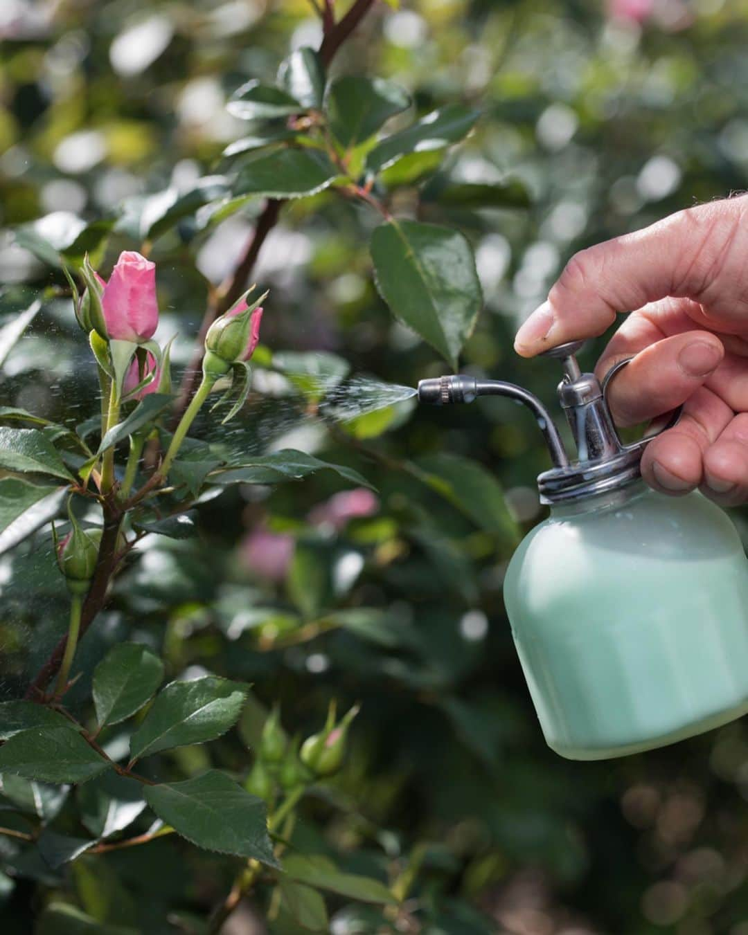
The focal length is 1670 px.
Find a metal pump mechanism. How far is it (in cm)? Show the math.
Position in the image: (582, 420)
Edges: (420, 380), (638, 465)
Size in the image = sqrt((638 - 420)^2 + (465 - 380)^2) = 234 px
True size: about 7.5 cm
Distance from the camera = focal length * true size / size in the image = 1670 * 7.5 / 234 = 53.5 cm
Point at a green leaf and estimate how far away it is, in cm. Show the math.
Position in the image: (282, 470)
Edges: (208, 478), (365, 478)
Size in the image = 365 - 208 = 157 px
True size: about 4.8 cm
Distance from the camera = focal length * true size / size in the image = 1670 * 4.8 / 157 = 51.1 cm
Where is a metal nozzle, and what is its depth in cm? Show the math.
Position in the image: (492, 389)
Edges: (422, 380), (563, 443)
Size in the image = sqrt((563 - 422)^2 + (443 - 380)^2) = 154 px
True size: about 5.0 cm
Distance from the camera = focal length * true size / size in the image = 1670 * 5.0 / 154 = 54.2 cm
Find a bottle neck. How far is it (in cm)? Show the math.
Position in the image: (600, 500)
Edges: (550, 514), (648, 487)
Size in the image = sqrt((648 - 550)^2 + (514 - 487)^2) = 102 px
True size: about 3.2 cm
Distance from the camera = focal length * true size / size in the image = 1670 * 3.2 / 102 = 52.4 cm
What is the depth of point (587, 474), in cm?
52.6
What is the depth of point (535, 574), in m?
0.517
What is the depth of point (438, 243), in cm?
60.6
